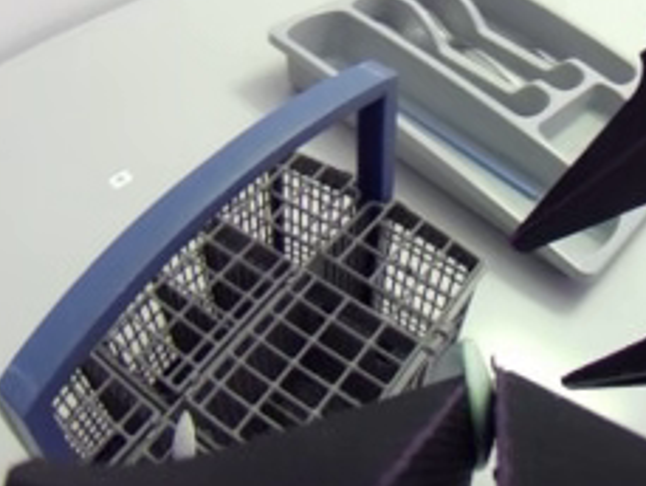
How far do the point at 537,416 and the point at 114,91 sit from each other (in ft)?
1.954

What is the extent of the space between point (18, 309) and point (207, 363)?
9.50 inches

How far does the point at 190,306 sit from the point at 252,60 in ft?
1.302

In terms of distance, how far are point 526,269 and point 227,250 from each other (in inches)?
9.61

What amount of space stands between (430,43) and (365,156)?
0.345m

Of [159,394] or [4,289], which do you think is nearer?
[159,394]

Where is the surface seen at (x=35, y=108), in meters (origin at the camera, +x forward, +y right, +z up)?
(0.581, -0.293, 0.123)

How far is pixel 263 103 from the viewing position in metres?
0.589

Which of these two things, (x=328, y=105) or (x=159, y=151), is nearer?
(x=328, y=105)

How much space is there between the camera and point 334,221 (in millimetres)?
331

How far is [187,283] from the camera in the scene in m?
0.310

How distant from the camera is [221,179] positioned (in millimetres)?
216

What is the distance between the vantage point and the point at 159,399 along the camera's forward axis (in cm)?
26.9

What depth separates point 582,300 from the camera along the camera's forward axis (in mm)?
449

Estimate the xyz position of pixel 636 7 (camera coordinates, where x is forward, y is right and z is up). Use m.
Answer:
(0.769, 0.421, 0.334)

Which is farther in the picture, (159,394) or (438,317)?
(438,317)

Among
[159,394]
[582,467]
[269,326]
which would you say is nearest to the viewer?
[582,467]

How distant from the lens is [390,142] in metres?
0.311

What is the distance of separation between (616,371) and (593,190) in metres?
0.061

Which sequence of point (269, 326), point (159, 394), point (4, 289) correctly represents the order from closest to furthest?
1. point (159, 394)
2. point (269, 326)
3. point (4, 289)

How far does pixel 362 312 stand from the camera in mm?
302

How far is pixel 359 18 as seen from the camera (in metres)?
0.587

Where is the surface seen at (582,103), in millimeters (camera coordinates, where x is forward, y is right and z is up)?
(561, 243, 135)
